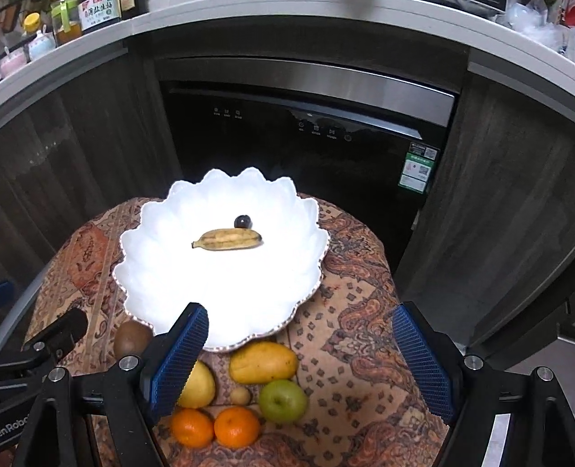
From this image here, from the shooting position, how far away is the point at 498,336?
0.548m

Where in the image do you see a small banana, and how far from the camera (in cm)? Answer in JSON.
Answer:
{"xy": [228, 238], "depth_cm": 39.0}

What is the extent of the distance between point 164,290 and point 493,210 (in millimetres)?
523

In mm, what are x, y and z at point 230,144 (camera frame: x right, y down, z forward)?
(-122, -188, 564)

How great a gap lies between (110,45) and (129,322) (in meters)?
0.547

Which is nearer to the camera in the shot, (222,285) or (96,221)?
(222,285)

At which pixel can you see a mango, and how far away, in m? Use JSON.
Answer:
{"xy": [263, 362], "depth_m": 0.274}

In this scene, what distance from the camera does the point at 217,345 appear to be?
26.2cm

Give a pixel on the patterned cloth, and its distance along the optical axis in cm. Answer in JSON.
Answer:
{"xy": [364, 324], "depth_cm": 32.7}

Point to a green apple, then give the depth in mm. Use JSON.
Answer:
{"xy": [283, 401], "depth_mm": 239}

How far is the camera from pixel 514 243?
0.380 m

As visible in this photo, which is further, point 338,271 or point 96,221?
point 96,221

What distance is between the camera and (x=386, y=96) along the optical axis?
0.342m

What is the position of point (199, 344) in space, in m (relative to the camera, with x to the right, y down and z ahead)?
(-0.036, 0.045, 0.104)

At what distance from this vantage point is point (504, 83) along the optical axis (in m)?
0.236

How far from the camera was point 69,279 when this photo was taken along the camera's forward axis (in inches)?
14.88

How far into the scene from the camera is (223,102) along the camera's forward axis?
492 mm

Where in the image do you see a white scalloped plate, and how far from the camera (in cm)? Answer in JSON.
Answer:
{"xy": [223, 293], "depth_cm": 36.3}

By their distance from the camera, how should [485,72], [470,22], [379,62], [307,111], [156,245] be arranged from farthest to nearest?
1. [307,111]
2. [156,245]
3. [379,62]
4. [485,72]
5. [470,22]

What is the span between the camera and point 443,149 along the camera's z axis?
356 mm

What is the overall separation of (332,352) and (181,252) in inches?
10.28

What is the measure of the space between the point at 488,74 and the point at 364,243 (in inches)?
12.11

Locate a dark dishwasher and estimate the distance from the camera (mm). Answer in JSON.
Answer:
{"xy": [309, 134], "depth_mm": 456}
